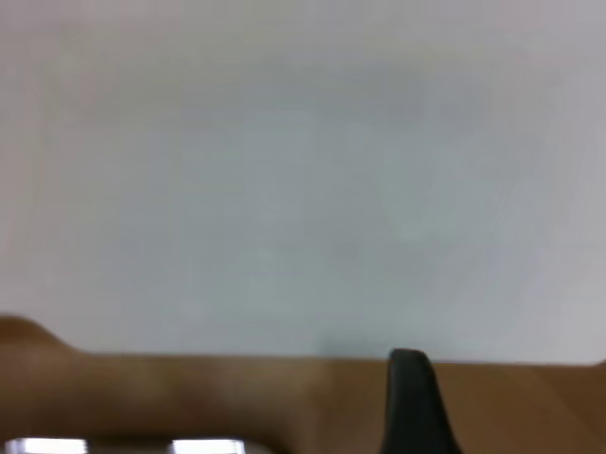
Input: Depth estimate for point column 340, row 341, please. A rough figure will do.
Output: I'd say 15 inches.
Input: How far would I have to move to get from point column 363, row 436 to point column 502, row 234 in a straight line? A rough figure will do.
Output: It's about 6 inches.
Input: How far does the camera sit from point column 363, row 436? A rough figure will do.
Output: It's 15 inches away.
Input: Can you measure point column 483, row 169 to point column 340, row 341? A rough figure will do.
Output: Roughly 6 inches in a straight line.
